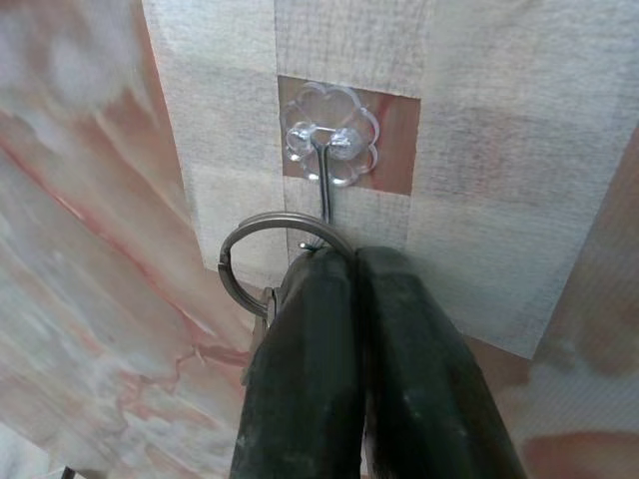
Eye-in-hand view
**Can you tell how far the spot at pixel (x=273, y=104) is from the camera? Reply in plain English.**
Maybe 0.098 m.

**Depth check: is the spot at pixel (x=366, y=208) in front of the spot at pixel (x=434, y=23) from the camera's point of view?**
No.

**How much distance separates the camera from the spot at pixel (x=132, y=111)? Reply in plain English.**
Roughly 0.120 m.

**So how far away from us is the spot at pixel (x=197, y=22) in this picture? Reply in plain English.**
Its depth is about 0.094 m.

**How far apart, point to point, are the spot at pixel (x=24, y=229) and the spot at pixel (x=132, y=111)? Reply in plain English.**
About 0.121 m apart.

